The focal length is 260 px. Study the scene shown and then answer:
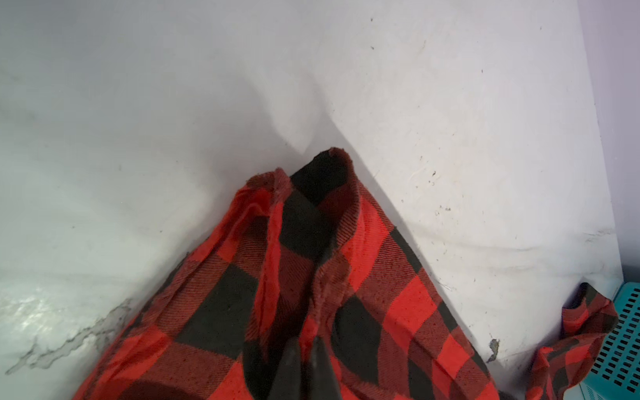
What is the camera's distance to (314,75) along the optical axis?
0.456 feet

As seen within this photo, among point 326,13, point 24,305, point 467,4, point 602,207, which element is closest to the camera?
point 24,305

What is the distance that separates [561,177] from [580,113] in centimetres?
6.6

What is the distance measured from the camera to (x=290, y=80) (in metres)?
0.133

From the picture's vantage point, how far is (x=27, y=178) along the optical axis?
91 mm

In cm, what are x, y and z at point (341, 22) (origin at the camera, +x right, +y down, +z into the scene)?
(1.1, -8.8, 14.1)

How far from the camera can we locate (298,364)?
3.07 inches

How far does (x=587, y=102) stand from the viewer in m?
0.301

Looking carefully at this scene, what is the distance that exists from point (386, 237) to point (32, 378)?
0.174 metres

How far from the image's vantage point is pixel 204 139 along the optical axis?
4.66 inches

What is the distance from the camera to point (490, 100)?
216mm

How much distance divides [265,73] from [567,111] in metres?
0.321

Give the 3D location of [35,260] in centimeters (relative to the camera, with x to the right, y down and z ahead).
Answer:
(-11.0, 2.2, 9.6)

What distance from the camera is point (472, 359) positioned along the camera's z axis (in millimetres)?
238

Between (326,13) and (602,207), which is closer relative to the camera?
(326,13)

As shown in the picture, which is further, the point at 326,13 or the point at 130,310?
the point at 326,13

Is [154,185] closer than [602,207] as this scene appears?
Yes

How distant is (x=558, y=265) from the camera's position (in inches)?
13.77

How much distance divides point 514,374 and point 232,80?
453 millimetres

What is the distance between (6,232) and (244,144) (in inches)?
3.69

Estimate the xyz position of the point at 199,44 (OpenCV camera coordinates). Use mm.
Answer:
(-52, -62, 111)

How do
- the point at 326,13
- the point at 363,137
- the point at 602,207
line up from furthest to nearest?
the point at 602,207 > the point at 363,137 > the point at 326,13

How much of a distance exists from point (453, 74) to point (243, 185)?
0.163m
